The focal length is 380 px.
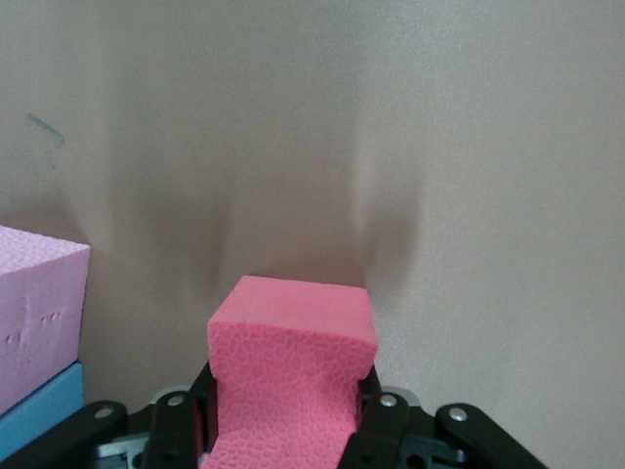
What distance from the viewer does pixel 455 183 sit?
0.171m

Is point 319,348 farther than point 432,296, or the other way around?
point 432,296

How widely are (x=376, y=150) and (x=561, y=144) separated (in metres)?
0.081

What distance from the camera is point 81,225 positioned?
0.184 metres

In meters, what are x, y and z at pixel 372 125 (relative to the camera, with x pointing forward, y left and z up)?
(0.169, -0.025, 0.050)

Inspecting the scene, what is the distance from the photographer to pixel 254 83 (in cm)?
16.8

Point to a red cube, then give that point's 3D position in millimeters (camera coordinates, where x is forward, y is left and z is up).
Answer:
[290,377], at (131, 9, -48)

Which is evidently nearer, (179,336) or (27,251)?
(27,251)

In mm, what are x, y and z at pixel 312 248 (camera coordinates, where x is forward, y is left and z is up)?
(179, 2, -5)

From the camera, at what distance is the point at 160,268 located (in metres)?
0.185

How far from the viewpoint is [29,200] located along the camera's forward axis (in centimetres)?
18.3

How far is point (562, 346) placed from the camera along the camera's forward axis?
180 millimetres

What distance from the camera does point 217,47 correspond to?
0.546ft

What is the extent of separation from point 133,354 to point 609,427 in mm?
242

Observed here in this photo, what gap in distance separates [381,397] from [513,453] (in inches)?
1.51

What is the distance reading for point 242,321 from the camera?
127mm

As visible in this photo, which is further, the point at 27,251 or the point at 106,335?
the point at 106,335
